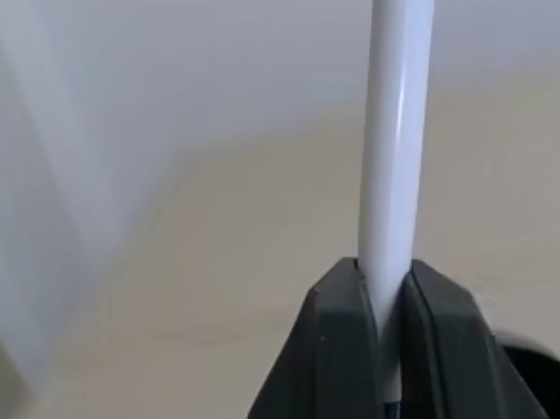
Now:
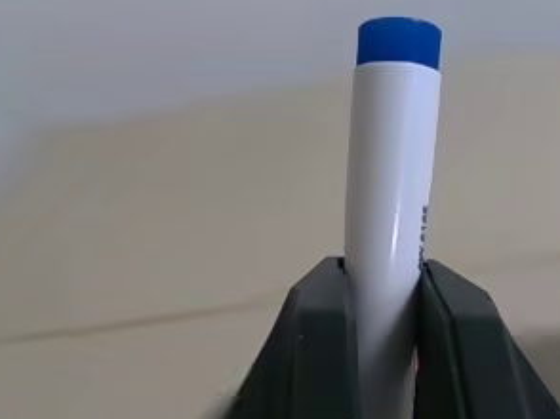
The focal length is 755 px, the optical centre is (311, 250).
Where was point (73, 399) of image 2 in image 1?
[229, 390]
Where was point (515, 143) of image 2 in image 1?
out of view
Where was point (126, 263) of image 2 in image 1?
[269, 265]
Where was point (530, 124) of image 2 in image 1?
out of view
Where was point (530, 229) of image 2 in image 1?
out of view
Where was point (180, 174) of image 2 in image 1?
[312, 177]
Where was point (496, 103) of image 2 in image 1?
out of view
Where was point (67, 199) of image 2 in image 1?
[212, 209]
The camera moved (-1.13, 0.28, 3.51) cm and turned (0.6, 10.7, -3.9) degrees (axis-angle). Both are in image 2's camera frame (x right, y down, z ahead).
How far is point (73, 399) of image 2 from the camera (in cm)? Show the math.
Match in image 1: (229, 390)
Lens distortion: small
Corrected for the turn = (229, 390) rotated by (-0.6, -10.7, 3.9) degrees = (71, 393)
Disparity in y = 393 - 399 = -6 px, too small to triangulate
Estimated depth ~ 46.5 cm
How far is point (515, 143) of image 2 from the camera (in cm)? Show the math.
Match in image 1: out of view, so can't triangulate
Estimated depth ~ 71.1 cm
